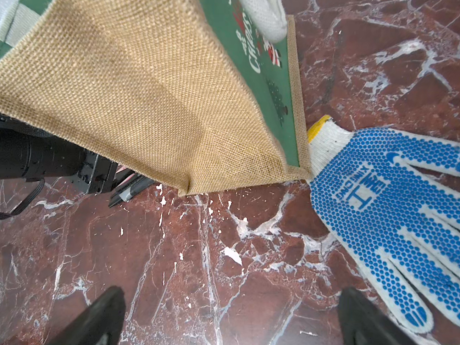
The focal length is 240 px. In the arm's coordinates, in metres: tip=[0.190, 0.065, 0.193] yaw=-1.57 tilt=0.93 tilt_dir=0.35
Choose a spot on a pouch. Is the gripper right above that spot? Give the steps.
Pouch: at (136, 87)
Spot straight below the gripper: (302, 278)
Gap right in the image ≈ -0.092 m
Gap up in the image ≈ 0.134 m
Image right, in the arm's axes = (cos(yaw), sin(yaw)) = (cos(-1.57), sin(-1.57)) = (0.001, -1.000)
Image up, in the arm's axes = (-sin(yaw), cos(yaw)) = (1.000, 0.001)
Move = gap right × image right + gap up × image up = -0.092 × (0.001, -1.000) + 0.134 × (1.000, 0.001) = (0.134, 0.092) m
Target = tip + move = (0.190, 0.065) + (0.134, 0.092) = (0.324, 0.157) m
Length of the move = √(0.134² + 0.092²) = 0.163 m
Lined up (within 0.02 m)? 0.163 ≥ 0.02, so no
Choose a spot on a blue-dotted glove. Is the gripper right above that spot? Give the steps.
Blue-dotted glove: at (412, 212)
Spot straight below the gripper: (302, 278)
Gap right in the image ≈ 0.109 m
Gap up in the image ≈ 0.058 m
Image right, in the arm's axes = (cos(yaw), sin(yaw)) = (cos(-1.57), sin(-1.57)) = (0.001, -1.000)
Image up, in the arm's axes = (-sin(yaw), cos(yaw)) = (1.000, 0.001)
Move = gap right × image right + gap up × image up = 0.109 × (0.001, -1.000) + 0.058 × (1.000, 0.001) = (0.058, -0.109) m
Target = tip + move = (0.190, 0.065) + (0.058, -0.109) = (0.248, -0.044) m
Length of the move = √(0.058² + (-0.109)²) = 0.123 m
Lined up (within 0.02 m)? 0.123 ≥ 0.02, so no
